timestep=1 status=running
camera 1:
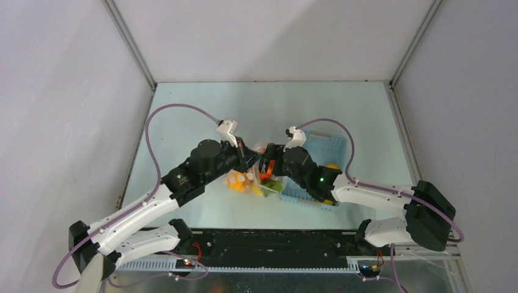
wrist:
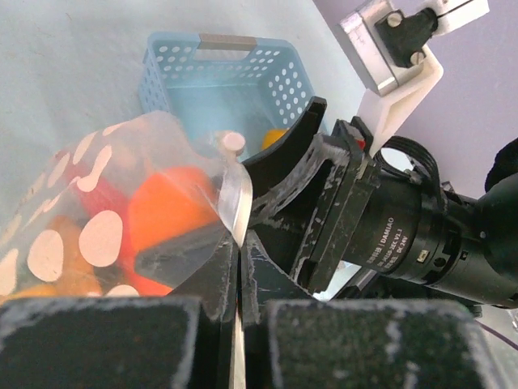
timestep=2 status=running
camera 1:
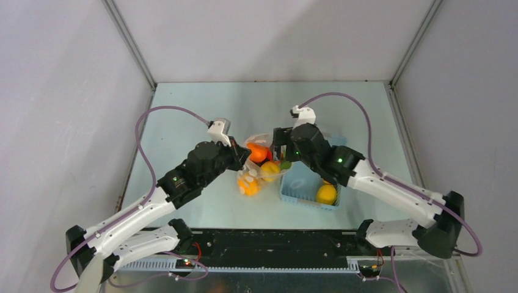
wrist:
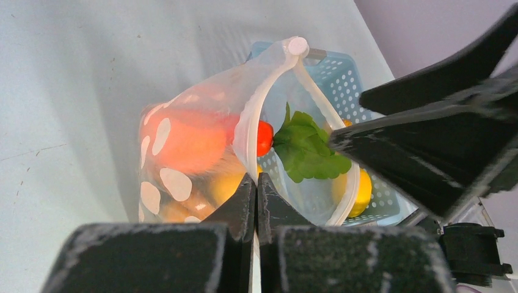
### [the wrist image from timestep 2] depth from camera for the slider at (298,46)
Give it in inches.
7.8 inches.

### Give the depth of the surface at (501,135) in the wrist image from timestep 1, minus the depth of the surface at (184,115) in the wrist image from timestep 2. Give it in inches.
16.8 inches.

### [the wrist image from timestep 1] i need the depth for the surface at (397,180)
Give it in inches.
7.6 inches.

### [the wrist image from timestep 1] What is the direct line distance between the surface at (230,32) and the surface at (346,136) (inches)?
17.2 inches.

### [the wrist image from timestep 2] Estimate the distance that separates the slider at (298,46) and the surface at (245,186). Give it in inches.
5.0 inches.

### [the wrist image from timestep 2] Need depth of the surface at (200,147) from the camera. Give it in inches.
7.3 inches.

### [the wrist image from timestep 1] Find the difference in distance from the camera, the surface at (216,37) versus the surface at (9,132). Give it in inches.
2.7 inches.

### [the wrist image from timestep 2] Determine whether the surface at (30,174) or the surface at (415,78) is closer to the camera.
The surface at (415,78).

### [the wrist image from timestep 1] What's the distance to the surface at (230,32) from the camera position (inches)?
21.0 inches.

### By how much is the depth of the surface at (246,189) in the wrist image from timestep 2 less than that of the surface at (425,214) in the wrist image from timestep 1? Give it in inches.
2.7 inches.

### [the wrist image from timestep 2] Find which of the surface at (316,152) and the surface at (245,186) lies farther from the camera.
The surface at (316,152).

